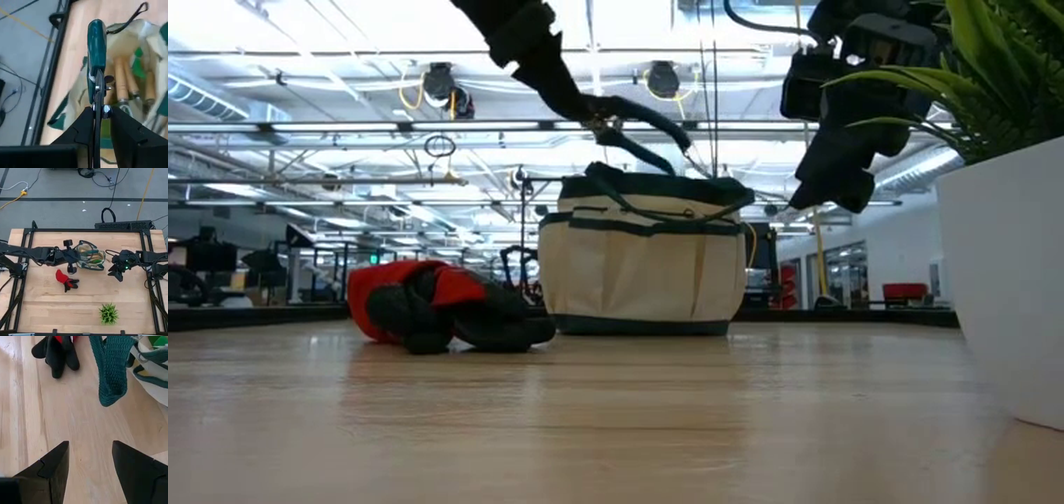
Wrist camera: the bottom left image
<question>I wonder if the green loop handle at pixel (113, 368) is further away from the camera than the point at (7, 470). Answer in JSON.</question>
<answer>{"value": false}</answer>
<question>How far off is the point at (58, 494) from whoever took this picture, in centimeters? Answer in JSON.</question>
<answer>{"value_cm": 7.3}</answer>
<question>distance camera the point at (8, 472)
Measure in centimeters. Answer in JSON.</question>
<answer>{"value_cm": 28.7}</answer>
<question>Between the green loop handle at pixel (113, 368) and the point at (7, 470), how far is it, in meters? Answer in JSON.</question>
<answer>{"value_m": 0.284}</answer>
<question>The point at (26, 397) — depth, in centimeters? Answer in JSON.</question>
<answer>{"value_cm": 33.7}</answer>
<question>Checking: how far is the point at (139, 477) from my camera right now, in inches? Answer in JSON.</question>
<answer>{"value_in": 2.8}</answer>
